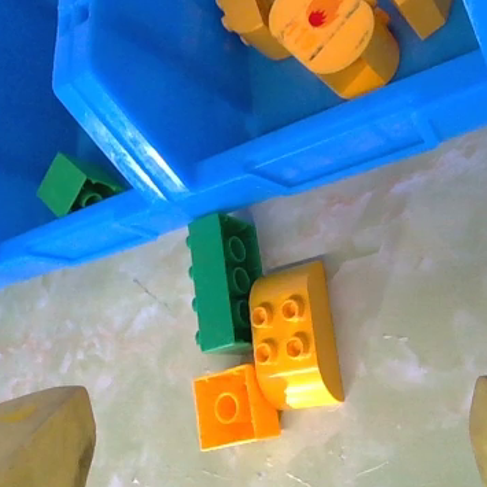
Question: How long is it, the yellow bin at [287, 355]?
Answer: not in this picture

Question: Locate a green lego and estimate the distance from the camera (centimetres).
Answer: [224, 280], 24.3 cm

